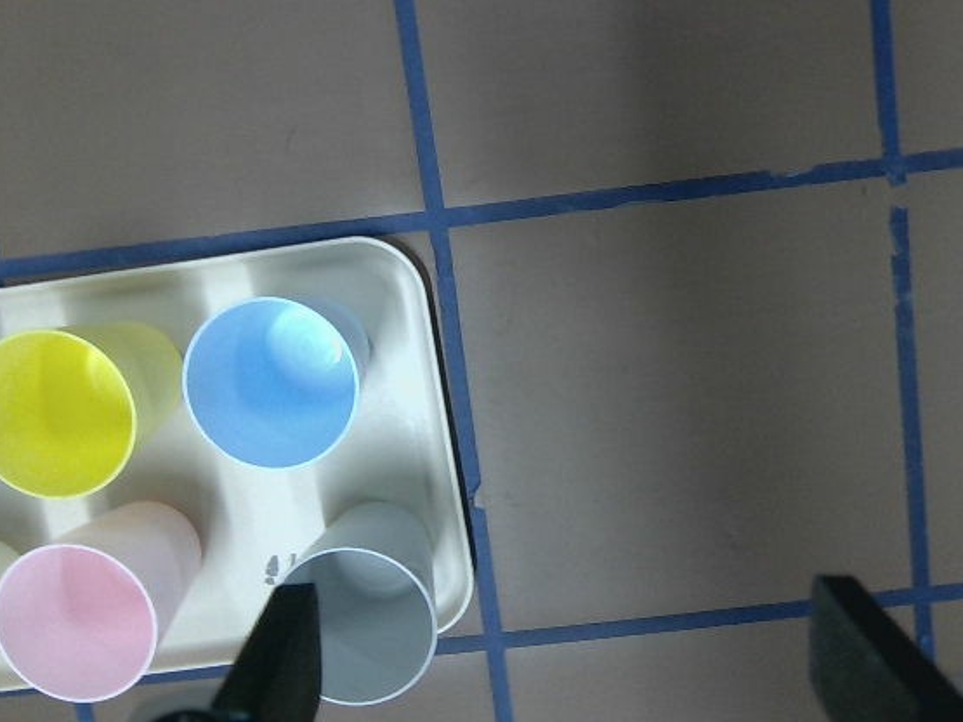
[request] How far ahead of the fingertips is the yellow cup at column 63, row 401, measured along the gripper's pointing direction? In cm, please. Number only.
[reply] 24
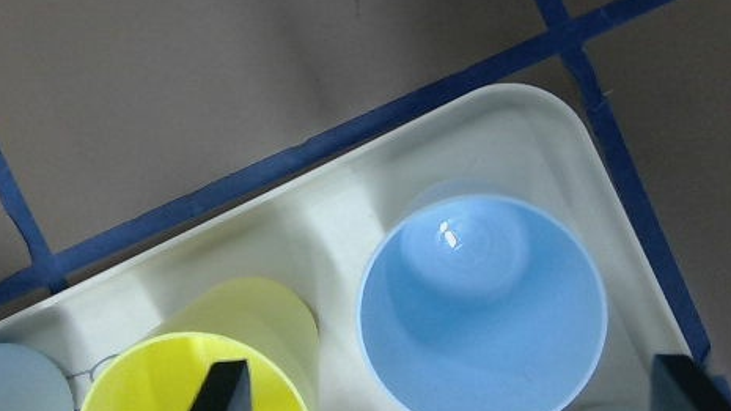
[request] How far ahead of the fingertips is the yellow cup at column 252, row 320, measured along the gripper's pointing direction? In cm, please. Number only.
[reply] 9
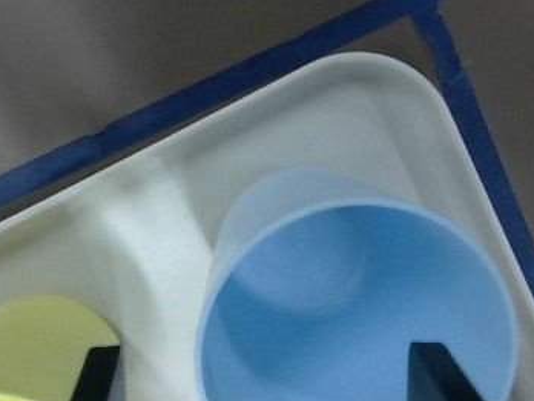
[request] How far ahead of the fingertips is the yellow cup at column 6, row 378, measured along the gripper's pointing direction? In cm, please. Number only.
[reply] 1
